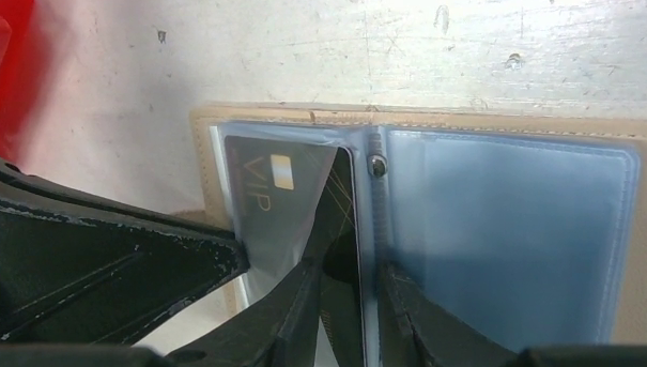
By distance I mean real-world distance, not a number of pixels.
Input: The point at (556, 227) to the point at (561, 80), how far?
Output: 1.4 in.
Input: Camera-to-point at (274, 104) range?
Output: 6.3 in.
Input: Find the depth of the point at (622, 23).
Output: 3.8 in.
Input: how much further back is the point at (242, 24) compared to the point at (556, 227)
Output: 1.8 in.
